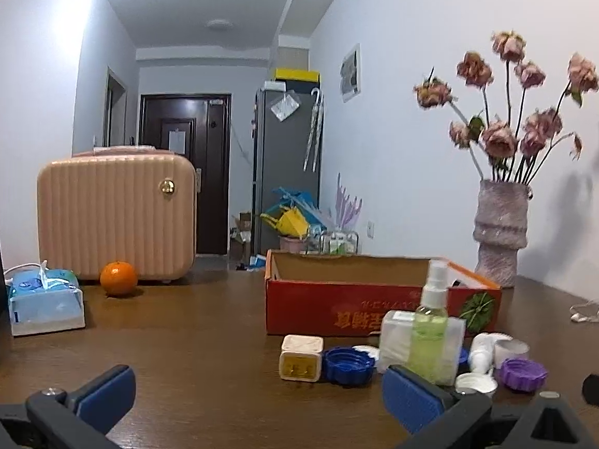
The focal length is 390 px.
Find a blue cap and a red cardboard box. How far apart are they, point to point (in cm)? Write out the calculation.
Blue cap: at (347, 366), depth ≈ 36.0 cm
Red cardboard box: at (329, 307), depth ≈ 47.2 cm
Offset across the image ≈ 4.7 cm
Depth offset = 47.2 - 36.0 = 11.2 cm
Distance = sqrt(offset across the image^2 + depth offset^2) = sqrt(4.7^2 + 11.2^2) = 12.1 cm
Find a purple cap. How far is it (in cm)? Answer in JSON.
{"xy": [522, 375], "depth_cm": 31.9}
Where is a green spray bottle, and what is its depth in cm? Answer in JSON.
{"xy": [429, 331], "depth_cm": 31.5}
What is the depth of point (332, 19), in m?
2.71
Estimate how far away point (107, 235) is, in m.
0.66
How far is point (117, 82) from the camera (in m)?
3.53
